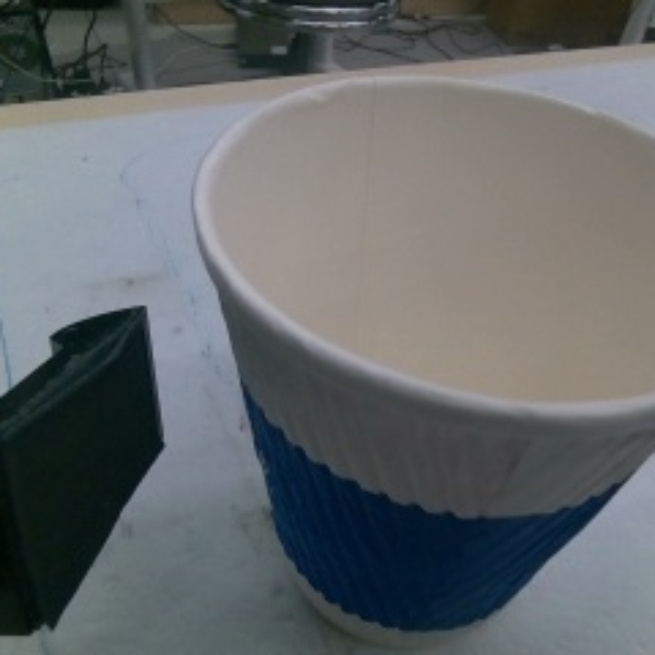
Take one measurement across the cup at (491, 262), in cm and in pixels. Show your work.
Physical span ≈ 7.5 cm
Opposite edges: (442, 80), (567, 538)
Apparent span = √((567 − 442)² + (538 − 80)²) = 475 px
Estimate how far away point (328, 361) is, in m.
0.054
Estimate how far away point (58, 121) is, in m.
0.276
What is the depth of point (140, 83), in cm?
150.9
